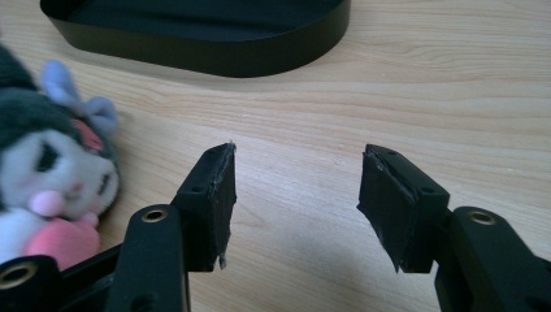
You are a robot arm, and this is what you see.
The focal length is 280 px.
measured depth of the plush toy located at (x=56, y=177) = 11.5 cm
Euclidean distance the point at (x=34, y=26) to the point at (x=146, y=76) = 18.9 cm
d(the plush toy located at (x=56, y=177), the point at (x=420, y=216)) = 13.4 cm
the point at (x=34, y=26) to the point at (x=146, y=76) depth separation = 7.8 cm
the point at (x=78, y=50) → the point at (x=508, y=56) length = 34.6 cm
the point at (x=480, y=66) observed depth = 18.3 cm
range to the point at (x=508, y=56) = 18.5 cm
